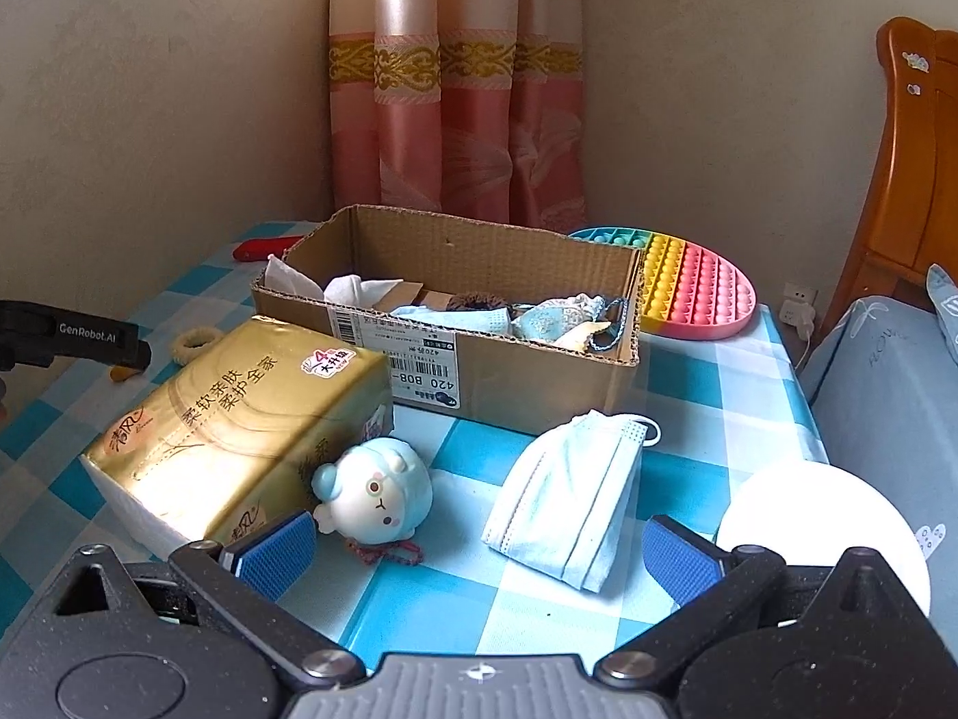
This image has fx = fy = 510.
the light blue face mask at pixel (557, 516) physical width	5.5 cm
the round blue-and-white plush toy at pixel (378, 492) physical width	4.8 cm
distance from camera to the tissue pack at pixel (222, 448)	19.0 cm
deeper object, the round blue-and-white plush toy at pixel (378, 492) vs the cardboard box at pixel (499, 381)	The cardboard box
camera range to the light blue face mask at pixel (557, 516)	21.6 cm
